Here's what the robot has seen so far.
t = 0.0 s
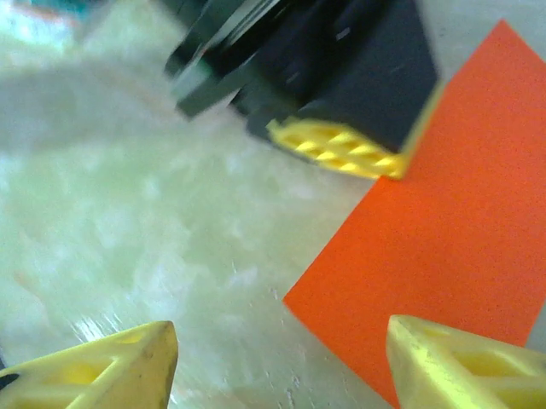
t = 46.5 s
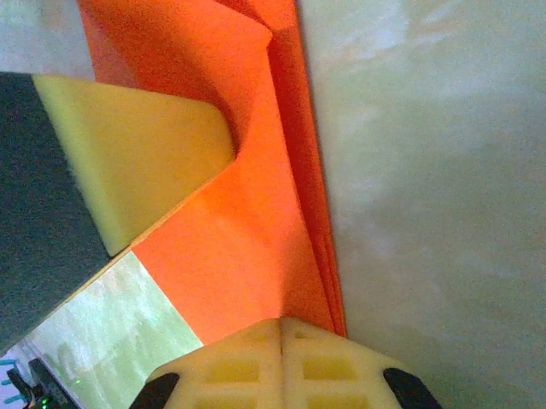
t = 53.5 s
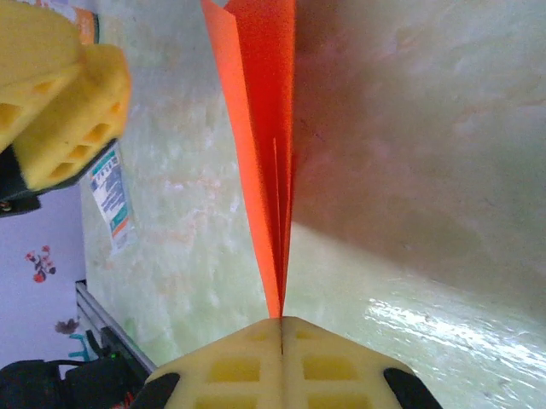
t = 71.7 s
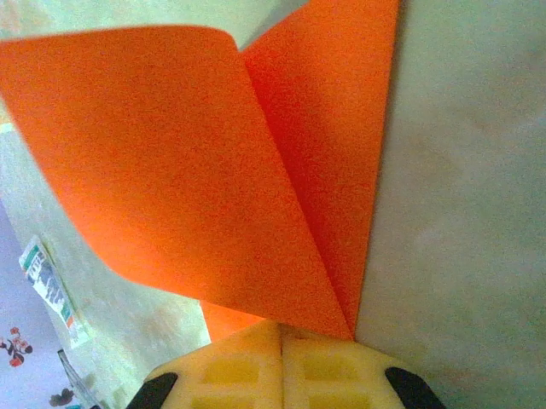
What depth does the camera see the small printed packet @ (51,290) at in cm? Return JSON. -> {"estimate_cm": 36.2}
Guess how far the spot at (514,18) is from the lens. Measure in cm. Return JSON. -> {"estimate_cm": 4.1}
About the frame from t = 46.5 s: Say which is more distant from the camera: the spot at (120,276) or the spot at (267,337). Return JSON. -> {"estimate": "spot at (120,276)"}
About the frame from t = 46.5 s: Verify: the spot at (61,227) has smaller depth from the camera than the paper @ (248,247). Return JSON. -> {"estimate": true}
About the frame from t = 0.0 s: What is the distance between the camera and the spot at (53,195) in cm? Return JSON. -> {"estimate_cm": 20.4}
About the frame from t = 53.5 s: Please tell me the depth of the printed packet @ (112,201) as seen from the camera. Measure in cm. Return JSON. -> {"estimate_cm": 40.4}
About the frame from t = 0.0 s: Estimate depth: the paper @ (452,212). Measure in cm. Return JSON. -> {"estimate_cm": 15.0}
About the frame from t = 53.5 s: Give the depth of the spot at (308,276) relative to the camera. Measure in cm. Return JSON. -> {"estimate_cm": 17.1}
